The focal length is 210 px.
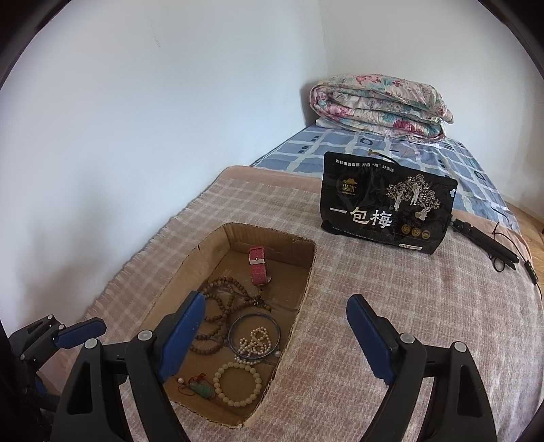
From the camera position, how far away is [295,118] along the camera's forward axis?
0.920 meters

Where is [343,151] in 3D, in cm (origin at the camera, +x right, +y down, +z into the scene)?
(26.1, -31.7, 70.9)

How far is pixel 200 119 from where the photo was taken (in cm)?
46.6

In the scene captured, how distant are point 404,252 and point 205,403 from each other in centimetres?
39.2

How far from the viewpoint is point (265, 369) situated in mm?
217

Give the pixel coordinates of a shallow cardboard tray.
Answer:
(305, 268)

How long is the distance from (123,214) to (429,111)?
1.196 metres

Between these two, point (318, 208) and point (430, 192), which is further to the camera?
point (318, 208)

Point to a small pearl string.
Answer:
[255, 344]

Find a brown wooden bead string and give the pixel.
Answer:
(221, 305)

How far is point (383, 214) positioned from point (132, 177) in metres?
0.494

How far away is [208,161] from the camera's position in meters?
0.544

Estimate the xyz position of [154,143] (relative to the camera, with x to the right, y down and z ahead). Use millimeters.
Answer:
(-266, -207, 378)

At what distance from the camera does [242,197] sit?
0.509 m

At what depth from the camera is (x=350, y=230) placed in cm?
36.0

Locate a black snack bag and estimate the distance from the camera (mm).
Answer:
(386, 207), 312 mm

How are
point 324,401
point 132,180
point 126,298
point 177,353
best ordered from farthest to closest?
point 132,180
point 126,298
point 324,401
point 177,353

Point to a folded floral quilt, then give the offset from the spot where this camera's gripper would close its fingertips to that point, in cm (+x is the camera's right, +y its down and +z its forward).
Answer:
[381,105], offset (51.8, -66.8, 63.8)

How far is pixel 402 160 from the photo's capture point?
25.53 inches

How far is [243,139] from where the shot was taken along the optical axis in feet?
2.120

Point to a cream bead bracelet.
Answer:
[238,384]

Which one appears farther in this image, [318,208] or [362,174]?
[318,208]

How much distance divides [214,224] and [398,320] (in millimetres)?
393
